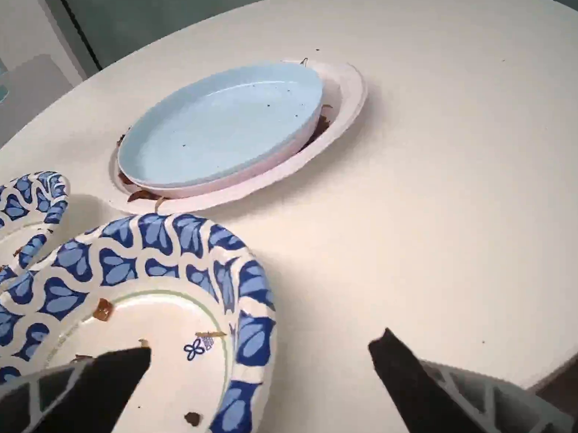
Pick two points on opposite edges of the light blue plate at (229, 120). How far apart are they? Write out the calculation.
Physical size ~ 18.4 cm
Edges: (119, 164), (322, 85)
Apparent size = sqrt((322 - 119)**2 + (164 - 85)**2) = 218 px
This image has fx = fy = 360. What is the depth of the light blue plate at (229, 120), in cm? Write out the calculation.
Depth = focal length * physical size / apparent size = 360 * 18.4 / 218 = 30.4 cm
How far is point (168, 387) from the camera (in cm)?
18.1
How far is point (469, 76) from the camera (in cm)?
29.6
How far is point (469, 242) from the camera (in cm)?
18.4
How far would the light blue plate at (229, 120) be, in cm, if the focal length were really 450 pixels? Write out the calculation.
Depth = focal length * physical size / apparent size = 450 * 18.4 / 218 = 38.0 cm
